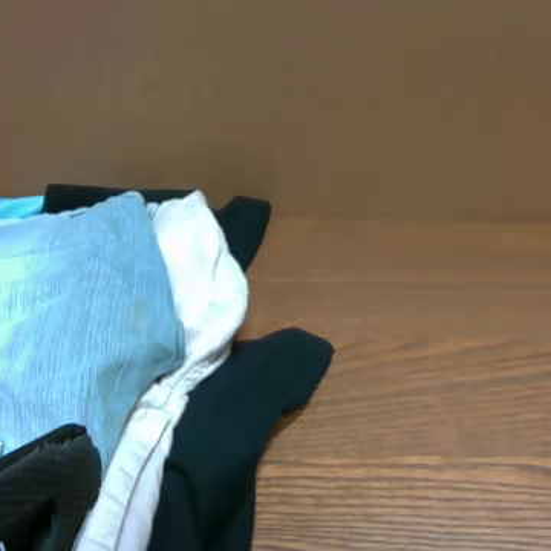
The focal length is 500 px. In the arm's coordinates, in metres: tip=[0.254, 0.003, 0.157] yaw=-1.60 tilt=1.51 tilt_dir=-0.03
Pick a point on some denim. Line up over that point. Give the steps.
Denim: pixel (13, 334)
Going straight down, the gripper lands: below the picture
Error right in the picture ≈ -0.176 m
Error up in the picture ≈ 0.157 m
Picture right, in the arm's axes = (cos(yaw), sin(yaw)) = (cos(-1.60), sin(-1.60)) = (-0.029, -1.000)
Picture up, in the arm's axes = (-sin(yaw), cos(yaw)) = (1.000, -0.029)
Move = error right × picture right + error up × picture up = -0.176 × (-0.029, -1.000) + 0.157 × (1.000, -0.029) = (0.162, 0.171) m
Target = tip + move = (0.254, 0.003) + (0.162, 0.171) = (0.416, 0.174) m
Length of the move = √(0.162² + 0.171²) = 0.236 m
Lined up to begin with (within 0.02 m)? 0.236 ≥ 0.02, so no
